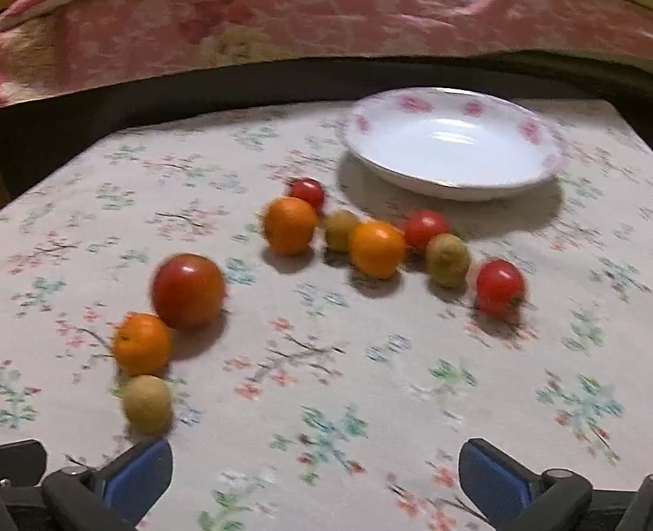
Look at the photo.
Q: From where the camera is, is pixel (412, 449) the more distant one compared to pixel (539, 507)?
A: yes
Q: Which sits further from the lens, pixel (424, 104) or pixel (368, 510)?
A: pixel (424, 104)
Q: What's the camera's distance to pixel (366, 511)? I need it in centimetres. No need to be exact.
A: 17 cm
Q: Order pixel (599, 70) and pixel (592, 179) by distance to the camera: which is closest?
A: pixel (592, 179)
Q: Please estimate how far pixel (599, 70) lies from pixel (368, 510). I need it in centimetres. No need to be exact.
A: 49 cm
